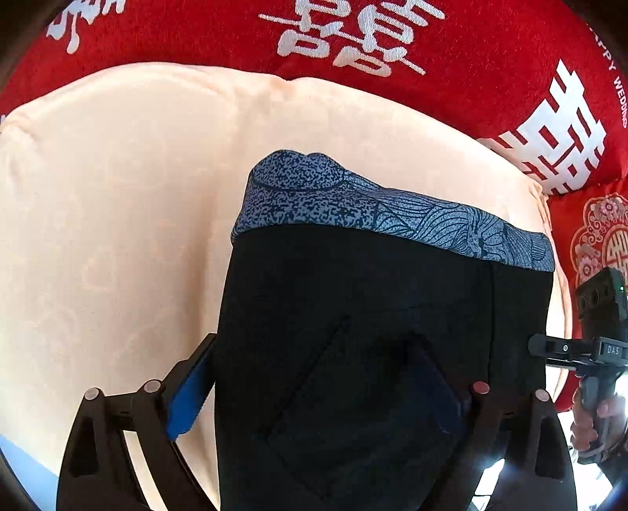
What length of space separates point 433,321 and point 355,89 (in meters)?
0.276

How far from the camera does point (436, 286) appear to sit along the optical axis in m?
0.108

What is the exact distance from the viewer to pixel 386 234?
96mm

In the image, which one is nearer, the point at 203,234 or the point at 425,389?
the point at 425,389

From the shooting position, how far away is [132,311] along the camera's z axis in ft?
0.435

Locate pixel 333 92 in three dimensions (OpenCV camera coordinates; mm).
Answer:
(22, -203, 227)

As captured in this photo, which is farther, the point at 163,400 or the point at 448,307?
the point at 448,307

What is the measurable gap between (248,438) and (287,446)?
0.016 m

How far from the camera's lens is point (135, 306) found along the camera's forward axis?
13.4 centimetres

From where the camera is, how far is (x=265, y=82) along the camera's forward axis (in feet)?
0.703

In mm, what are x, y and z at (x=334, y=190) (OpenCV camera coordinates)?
(8, -32, 95)

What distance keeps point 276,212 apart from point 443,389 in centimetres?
9.0

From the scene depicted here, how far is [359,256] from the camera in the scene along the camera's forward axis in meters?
0.092

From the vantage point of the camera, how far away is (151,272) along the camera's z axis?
0.475ft

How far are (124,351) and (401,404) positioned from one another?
0.176 metres

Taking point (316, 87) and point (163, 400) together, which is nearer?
point (163, 400)

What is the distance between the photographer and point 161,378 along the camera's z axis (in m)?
0.131

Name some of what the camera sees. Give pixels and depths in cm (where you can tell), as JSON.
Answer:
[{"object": "pants", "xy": [376, 322], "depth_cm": 9.3}, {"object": "cream cushion", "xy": [117, 204], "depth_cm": 14.1}, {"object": "red patterned cushion", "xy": [600, 228]}]
